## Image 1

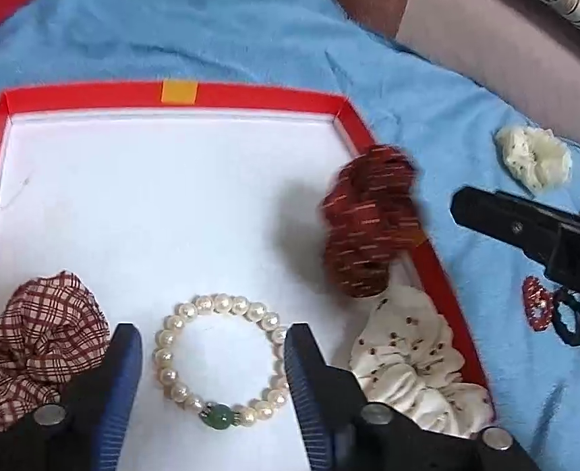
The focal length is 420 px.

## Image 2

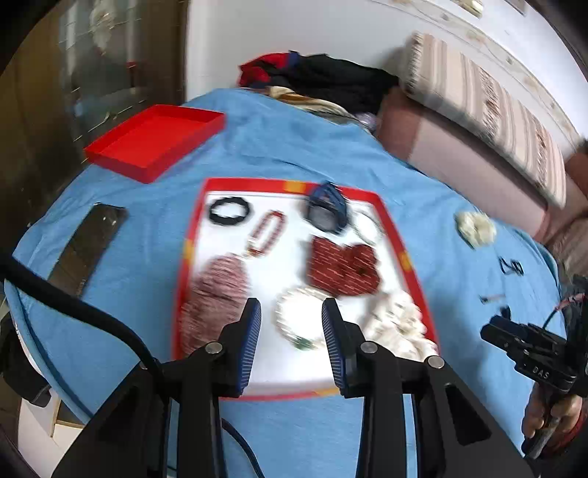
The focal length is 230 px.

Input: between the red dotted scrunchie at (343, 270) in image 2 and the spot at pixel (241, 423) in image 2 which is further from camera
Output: the red dotted scrunchie at (343, 270) in image 2
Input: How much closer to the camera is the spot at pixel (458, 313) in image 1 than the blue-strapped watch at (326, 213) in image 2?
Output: 3.7 centimeters
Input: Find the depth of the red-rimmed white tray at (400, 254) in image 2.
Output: 28.3 centimeters
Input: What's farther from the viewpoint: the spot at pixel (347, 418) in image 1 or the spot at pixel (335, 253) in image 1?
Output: the spot at pixel (335, 253) in image 1
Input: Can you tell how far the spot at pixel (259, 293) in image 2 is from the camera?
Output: 22.4 centimeters
